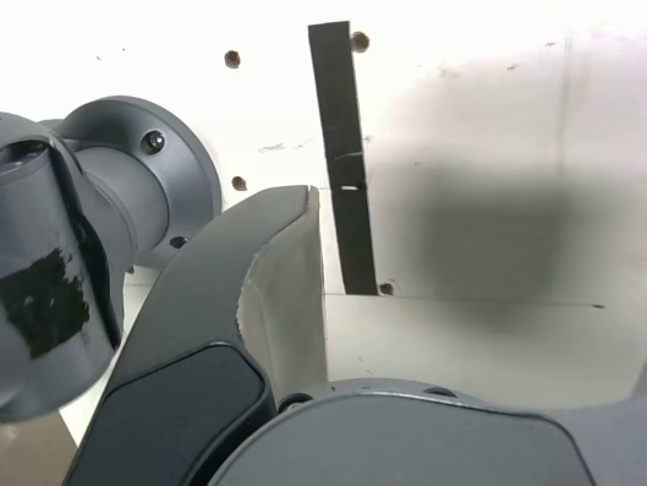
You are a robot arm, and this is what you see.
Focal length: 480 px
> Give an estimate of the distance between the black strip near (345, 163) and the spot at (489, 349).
about 14.0 cm
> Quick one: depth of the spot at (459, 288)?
about 26.8 cm
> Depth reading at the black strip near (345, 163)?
about 24.7 cm
